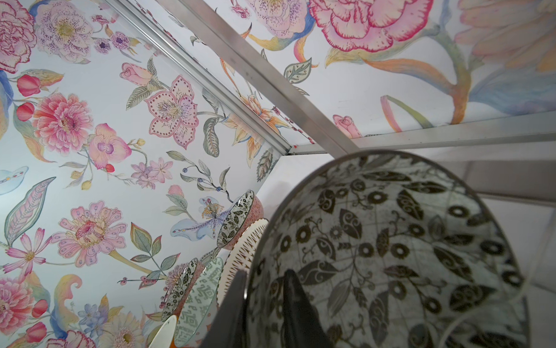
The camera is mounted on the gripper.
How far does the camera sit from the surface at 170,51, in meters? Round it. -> 0.50 m
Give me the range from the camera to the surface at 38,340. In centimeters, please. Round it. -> 47 cm
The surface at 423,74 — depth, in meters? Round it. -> 0.22 m
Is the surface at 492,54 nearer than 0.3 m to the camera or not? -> Yes
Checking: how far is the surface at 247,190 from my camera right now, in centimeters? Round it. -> 63 cm
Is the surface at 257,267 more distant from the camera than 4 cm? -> Yes
